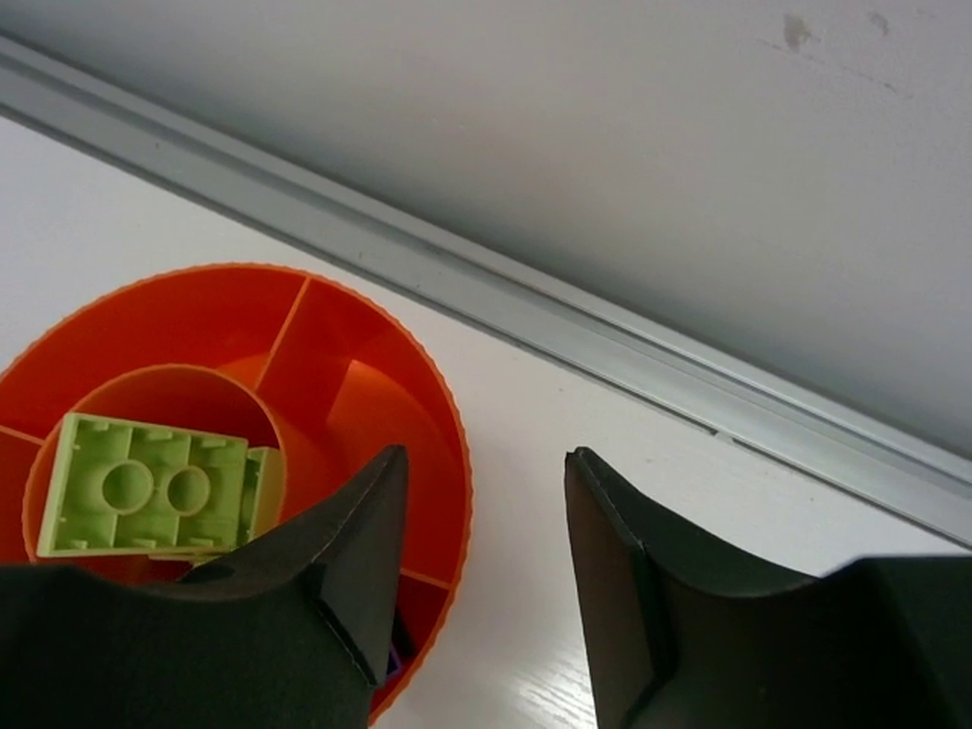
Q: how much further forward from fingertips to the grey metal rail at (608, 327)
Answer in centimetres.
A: 13.6 cm
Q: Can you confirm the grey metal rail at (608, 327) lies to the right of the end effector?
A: Yes
